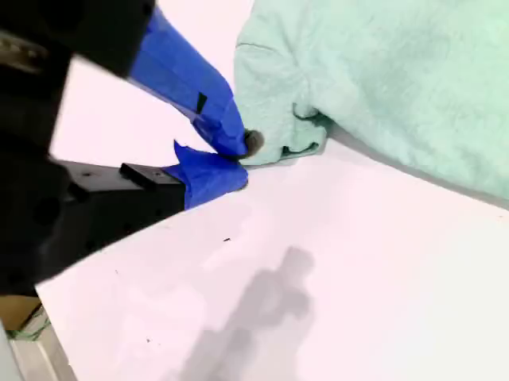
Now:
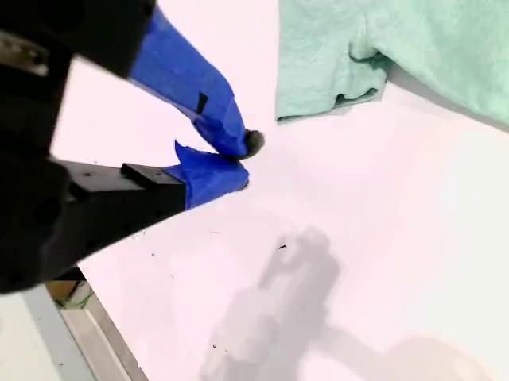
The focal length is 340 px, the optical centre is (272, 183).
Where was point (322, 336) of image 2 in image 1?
[239, 321]
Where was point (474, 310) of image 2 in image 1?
[368, 288]
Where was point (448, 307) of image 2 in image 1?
[348, 286]
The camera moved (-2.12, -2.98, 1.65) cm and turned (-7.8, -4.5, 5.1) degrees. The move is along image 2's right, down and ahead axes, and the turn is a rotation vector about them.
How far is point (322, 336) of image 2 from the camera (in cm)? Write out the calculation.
In image 1: (239, 321)
Lens distortion: too large to triangulate
Depth by eye ≈ 17.2 cm
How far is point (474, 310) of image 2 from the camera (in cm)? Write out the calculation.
In image 1: (368, 288)
Lens distortion: too large to triangulate
Depth by eye ≈ 13.9 cm
